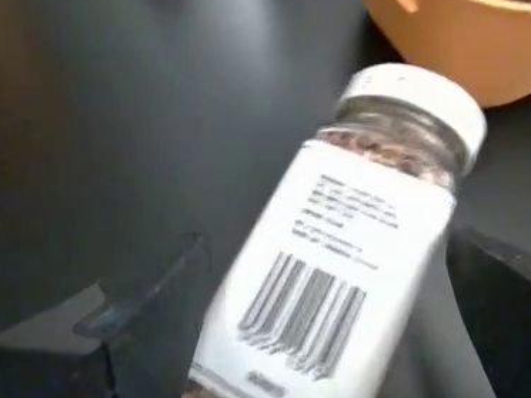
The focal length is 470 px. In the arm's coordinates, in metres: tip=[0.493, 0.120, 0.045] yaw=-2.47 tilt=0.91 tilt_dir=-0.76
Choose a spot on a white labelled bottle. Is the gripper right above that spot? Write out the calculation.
White labelled bottle: at (336, 254)
Going straight down, the gripper lands at: (340, 247)
Error right in the image ≈ 0.000 m
Error up in the image ≈ -0.002 m
Image right, in the arm's axes = (cos(yaw), sin(yaw)) = (cos(-2.47), sin(-2.47)) = (-0.783, -0.622)
Image up, in the arm's axes = (-sin(yaw), cos(yaw)) = (0.622, -0.783)
Move = error right × image right + error up × image up = 0.000 × (-0.783, -0.622) + (-0.002) × (0.622, -0.783) = (-0.001, 0.002) m
Goal = tip + move = (0.493, 0.120) + (-0.001, 0.002) = (0.492, 0.122) m
Length of the move = √((-0.001)² + 0.002²) = 0.002 m
Lined up (within 0.02 m)? 0.002 < 0.02, so yes
